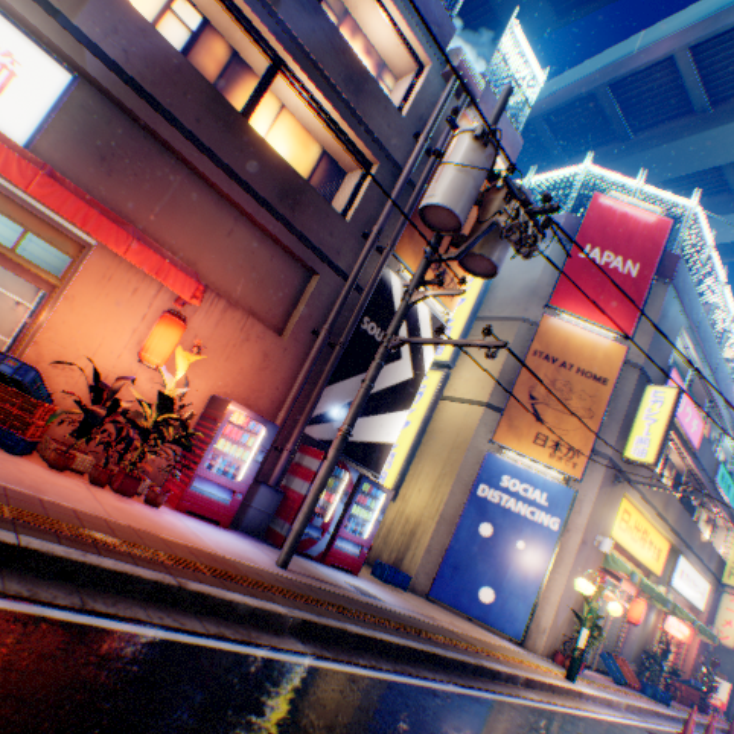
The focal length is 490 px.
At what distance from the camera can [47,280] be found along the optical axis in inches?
292

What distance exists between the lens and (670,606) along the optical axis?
1677cm

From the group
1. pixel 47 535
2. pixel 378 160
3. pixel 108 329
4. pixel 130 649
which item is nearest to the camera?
pixel 130 649

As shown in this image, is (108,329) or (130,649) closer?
(130,649)

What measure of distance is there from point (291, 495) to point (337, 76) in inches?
340

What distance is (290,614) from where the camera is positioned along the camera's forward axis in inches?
198

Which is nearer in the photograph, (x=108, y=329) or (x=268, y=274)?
(x=108, y=329)

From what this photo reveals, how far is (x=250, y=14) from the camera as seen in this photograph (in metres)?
9.16

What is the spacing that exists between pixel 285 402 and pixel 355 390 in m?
1.89

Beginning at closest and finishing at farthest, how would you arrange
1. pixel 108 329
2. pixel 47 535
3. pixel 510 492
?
pixel 47 535, pixel 108 329, pixel 510 492

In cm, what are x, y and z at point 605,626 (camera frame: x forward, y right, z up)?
(1594, 789, -864)

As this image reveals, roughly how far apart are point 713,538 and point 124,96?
29.4m

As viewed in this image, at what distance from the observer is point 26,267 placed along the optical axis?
7.21 metres

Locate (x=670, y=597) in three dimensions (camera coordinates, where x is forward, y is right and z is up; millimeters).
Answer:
(18627, 11641, -8899)

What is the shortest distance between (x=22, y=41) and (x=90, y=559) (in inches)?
298

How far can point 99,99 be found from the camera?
309 inches

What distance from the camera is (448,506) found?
13.7m

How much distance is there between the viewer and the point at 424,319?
12.3 metres

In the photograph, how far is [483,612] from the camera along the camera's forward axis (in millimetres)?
12659

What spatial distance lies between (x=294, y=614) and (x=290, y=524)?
4329 millimetres

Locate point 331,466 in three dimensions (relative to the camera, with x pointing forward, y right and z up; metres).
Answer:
(7.88, -0.59, -1.65)

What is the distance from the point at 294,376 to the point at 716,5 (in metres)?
24.9

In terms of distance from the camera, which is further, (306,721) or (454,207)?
(454,207)
